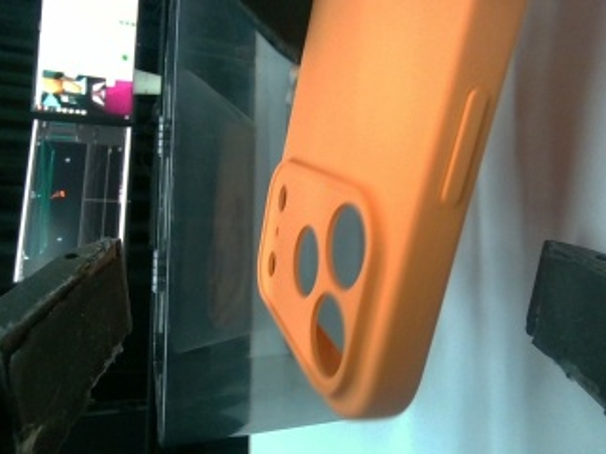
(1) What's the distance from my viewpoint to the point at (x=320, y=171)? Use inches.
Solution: About 4.0 inches
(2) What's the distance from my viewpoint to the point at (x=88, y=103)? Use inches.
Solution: About 61.8 inches
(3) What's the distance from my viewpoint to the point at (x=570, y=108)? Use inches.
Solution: About 4.5 inches
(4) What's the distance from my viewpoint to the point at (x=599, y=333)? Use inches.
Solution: About 2.6 inches
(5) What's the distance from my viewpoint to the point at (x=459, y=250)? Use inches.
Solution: About 6.0 inches
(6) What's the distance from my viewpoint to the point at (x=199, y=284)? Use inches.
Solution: About 5.6 inches
